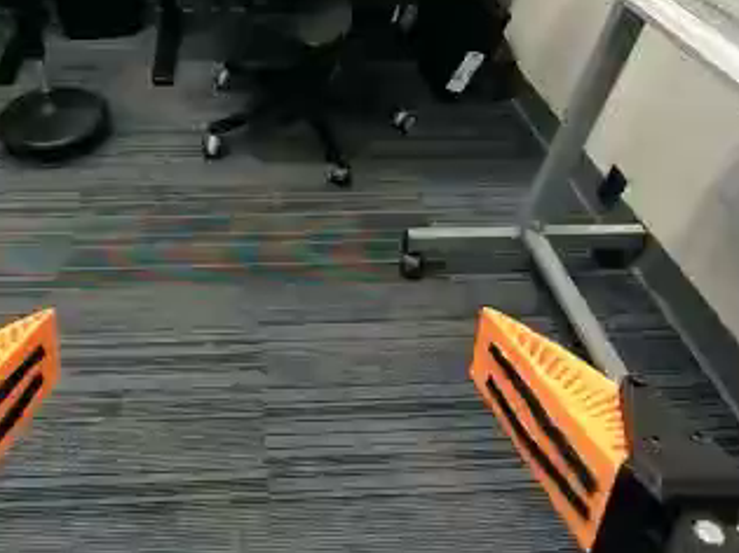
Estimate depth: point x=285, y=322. The camera is 121.6 centimetres from point x=285, y=322.
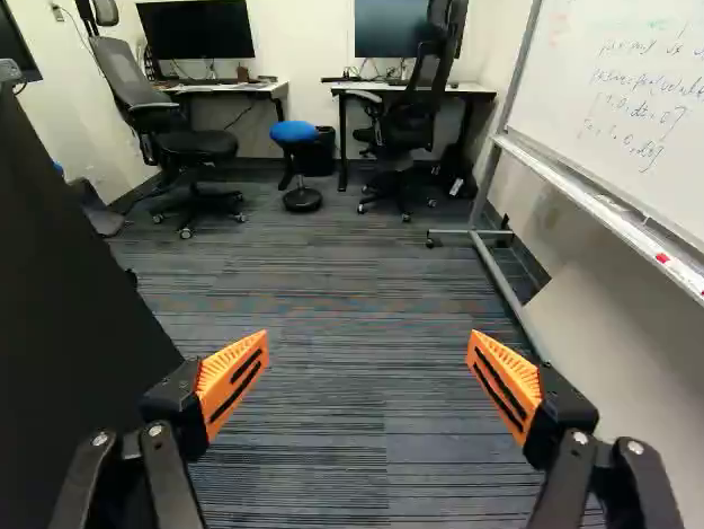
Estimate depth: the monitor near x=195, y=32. The camera is 211.9 centimetres from the monitor near x=195, y=32.
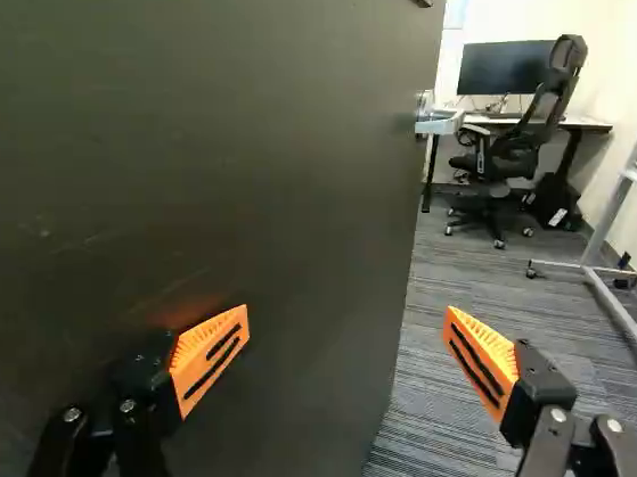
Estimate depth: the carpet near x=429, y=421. The camera is 93.2 centimetres from the carpet near x=429, y=421.
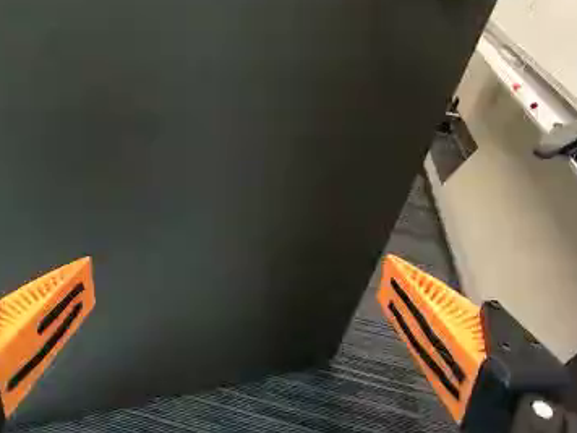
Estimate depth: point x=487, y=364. The camera is 12.8 centimetres from point x=487, y=364.
